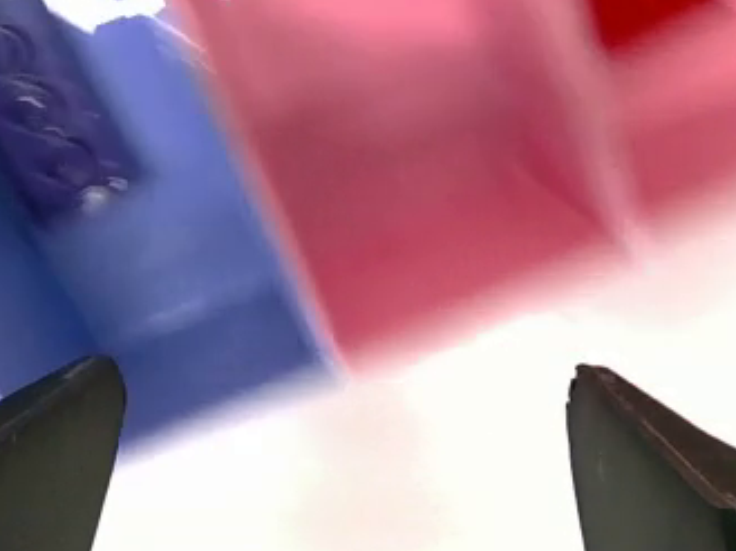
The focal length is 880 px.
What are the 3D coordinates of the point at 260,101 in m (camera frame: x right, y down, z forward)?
(-0.030, -0.049, 0.249)

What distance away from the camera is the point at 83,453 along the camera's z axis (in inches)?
5.24

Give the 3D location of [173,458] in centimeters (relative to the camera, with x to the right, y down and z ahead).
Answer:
(-6.4, 6.0, 29.1)

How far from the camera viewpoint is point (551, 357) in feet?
0.968

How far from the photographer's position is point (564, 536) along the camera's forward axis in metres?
0.322

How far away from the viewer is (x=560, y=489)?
315 millimetres

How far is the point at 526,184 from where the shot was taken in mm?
256

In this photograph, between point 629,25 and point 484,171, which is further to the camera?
point 484,171

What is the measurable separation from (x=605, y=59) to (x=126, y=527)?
0.214 m

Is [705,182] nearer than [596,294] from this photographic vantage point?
Yes

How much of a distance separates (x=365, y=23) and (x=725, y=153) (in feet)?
0.340

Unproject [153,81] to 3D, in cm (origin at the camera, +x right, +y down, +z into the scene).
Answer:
(-6.0, -5.4, 24.6)

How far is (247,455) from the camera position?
29.4 centimetres

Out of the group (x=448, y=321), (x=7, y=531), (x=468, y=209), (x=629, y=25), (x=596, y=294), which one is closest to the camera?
(x=7, y=531)

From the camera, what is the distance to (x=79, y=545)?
0.131 m

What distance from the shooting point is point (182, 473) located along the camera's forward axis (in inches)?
11.55

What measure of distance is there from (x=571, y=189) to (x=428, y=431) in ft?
0.355

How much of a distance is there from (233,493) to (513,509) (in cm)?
10.0

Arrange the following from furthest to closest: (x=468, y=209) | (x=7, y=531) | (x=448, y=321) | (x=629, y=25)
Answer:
(x=468, y=209) → (x=629, y=25) → (x=448, y=321) → (x=7, y=531)

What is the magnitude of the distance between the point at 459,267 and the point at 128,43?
4.32 inches

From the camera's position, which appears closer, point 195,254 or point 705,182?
point 705,182

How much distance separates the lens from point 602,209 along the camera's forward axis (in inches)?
8.11
